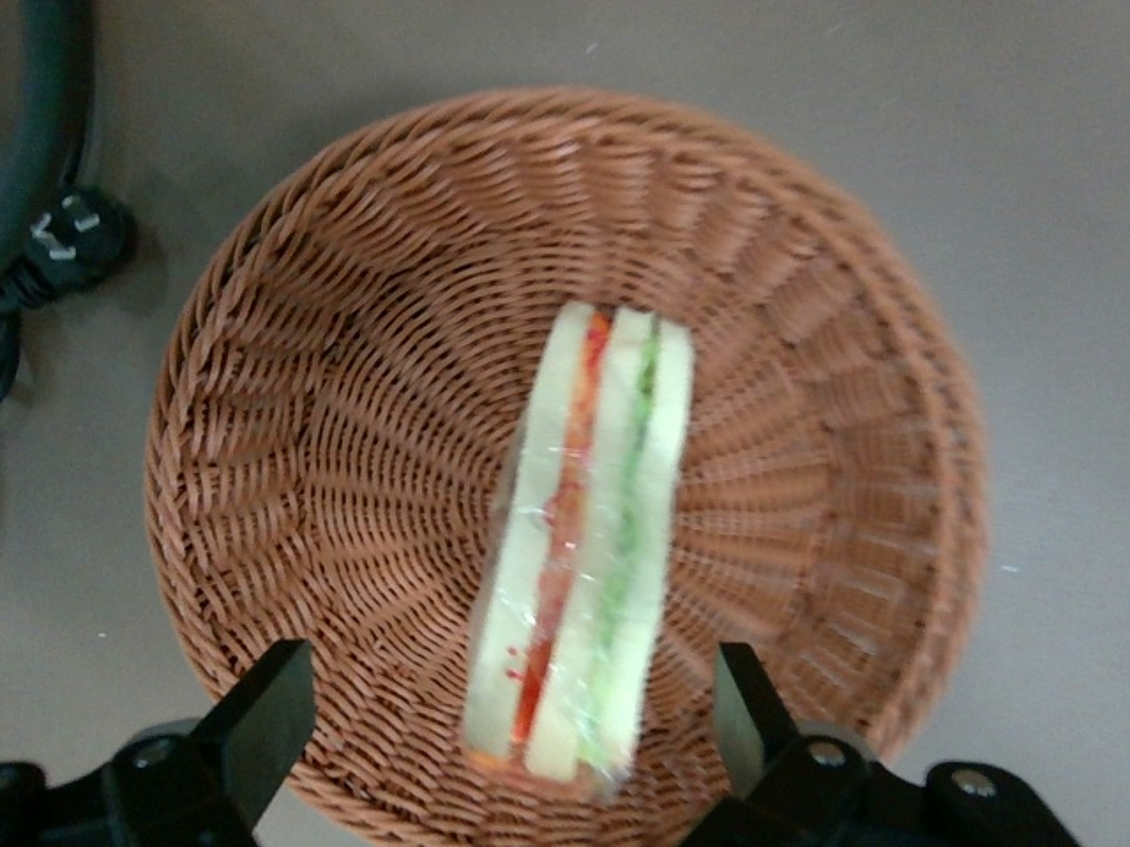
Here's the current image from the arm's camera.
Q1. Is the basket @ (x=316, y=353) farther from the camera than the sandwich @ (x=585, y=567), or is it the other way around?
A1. the basket

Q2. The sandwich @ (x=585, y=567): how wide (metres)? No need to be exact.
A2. roughly 0.05 m

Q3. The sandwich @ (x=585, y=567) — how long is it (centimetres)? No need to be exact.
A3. roughly 15 cm

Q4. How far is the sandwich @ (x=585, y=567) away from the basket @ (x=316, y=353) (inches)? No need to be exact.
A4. roughly 6 in

